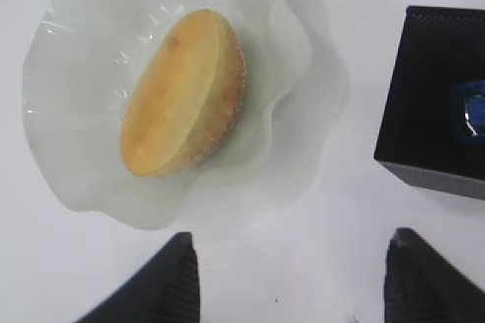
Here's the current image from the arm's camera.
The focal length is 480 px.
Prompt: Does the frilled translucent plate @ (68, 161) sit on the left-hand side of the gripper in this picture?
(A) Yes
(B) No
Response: A

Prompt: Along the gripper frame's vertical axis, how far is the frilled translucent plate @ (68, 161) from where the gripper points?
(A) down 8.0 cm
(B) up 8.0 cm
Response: A

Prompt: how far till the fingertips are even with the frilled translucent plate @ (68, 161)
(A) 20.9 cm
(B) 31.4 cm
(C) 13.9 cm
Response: A

